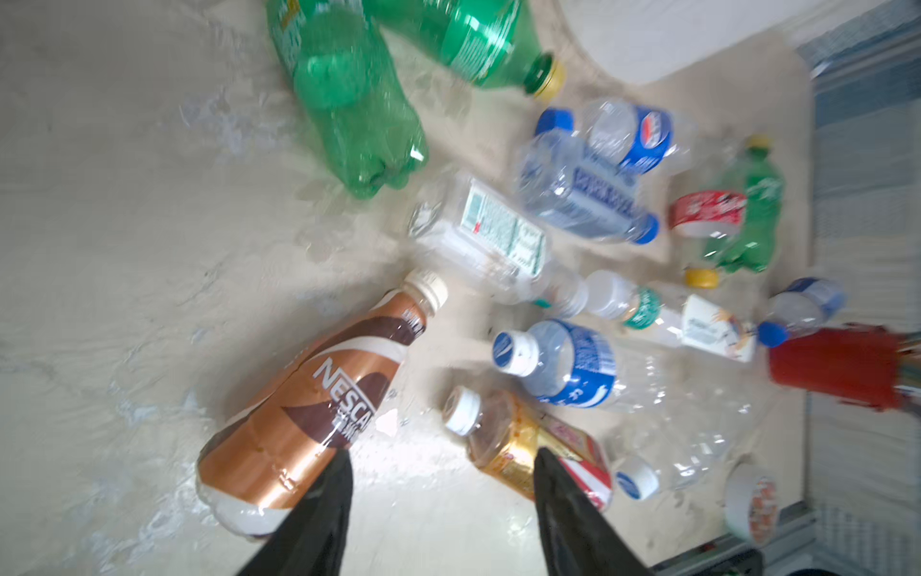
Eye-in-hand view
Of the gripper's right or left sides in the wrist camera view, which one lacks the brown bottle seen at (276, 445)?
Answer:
Right.
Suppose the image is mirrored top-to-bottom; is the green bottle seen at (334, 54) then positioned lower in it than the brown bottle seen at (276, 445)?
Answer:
Yes.
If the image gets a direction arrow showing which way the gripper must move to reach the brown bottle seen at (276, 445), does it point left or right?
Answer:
Left.
